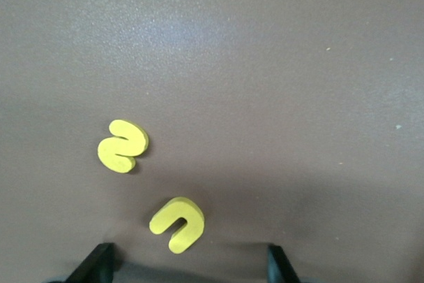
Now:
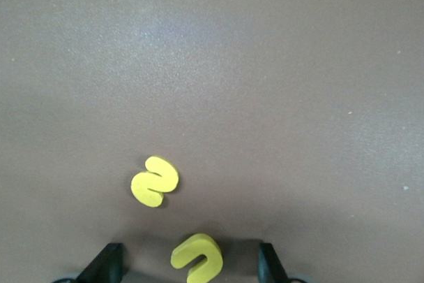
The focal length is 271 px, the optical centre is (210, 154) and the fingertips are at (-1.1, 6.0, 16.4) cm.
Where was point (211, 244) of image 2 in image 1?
[190, 206]
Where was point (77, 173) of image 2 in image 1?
[44, 147]
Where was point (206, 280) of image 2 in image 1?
[189, 243]
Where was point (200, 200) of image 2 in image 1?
[174, 162]
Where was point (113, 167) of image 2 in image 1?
[79, 136]
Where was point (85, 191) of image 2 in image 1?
[55, 165]
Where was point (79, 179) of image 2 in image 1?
[47, 153]
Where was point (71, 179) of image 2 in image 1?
[39, 154]
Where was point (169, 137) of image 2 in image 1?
[134, 98]
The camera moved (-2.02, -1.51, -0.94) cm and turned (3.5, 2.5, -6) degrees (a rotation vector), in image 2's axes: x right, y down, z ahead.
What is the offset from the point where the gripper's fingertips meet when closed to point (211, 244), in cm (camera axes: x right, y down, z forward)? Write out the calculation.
Same point in image 1: (190, 206)
Lens distortion: small
With the camera's turn undone = (190, 206) rotated by (-3.5, -2.5, 6) degrees = (171, 221)
Parallax in x = 171 − 211 = -40 px
Pixels from centre = 171 − 210 = -39 px
Depth = (focal length × move right − pixels from centre × move ahead) ÷ parallax = (271 × (-2.02) − (-39) × (-0.94)) ÷ (-40) = (-547.42 − 36.66) ÷ (-40) = -584.08 ÷ (-40) = 14.6 cm
Right of the camera = (x − centre x) × depth ÷ focal length = (211 − 210) × 14.6 ÷ 271 = 0.1 cm
Down from the camera = (y − centre y) × depth ÷ focal length = (244 − 154) × 14.6 ÷ 271 = 4.8 cm
Offset = (right, down, depth) − fingertips = (0.1, 4.8, 14.6) − (-1.1, 6.0, 16.4) = (1.2, -1.2, -1.8) cm
Between the fingers? maybe
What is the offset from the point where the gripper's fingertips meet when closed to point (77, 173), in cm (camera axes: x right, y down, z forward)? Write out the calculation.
Same point in image 1: (44, 147)
Lens distortion: small
With the camera's turn undone = (44, 147) rotated by (-3.5, -2.5, 6) degrees = (28, 145)
Parallax in x = 28 − 77 = -49 px
Pixels from centre = 28 − 210 = -182 px
Depth = (focal length × move right − pixels from centre × move ahead) ÷ parallax = (271 × (-2.02) − (-182) × (-0.94)) ÷ (-49) = (-547.42 − 171.08) ÷ (-49) = -718.5 ÷ (-49) = 14.7 cm
Right of the camera = (x − centre x) × depth ÷ focal length = (77 − 210) × 14.7 ÷ 271 = -7.2 cm
Down from the camera = (y − centre y) × depth ÷ focal length = (173 − 154) × 14.7 ÷ 271 = 1.0 cm
Offset = (right, down, depth) − fingertips = (-7.2, 1.0, 14.7) − (-1.1, 6.0, 16.4) = (-6.1, -5.0, -1.7) cm
Between the fingers? no
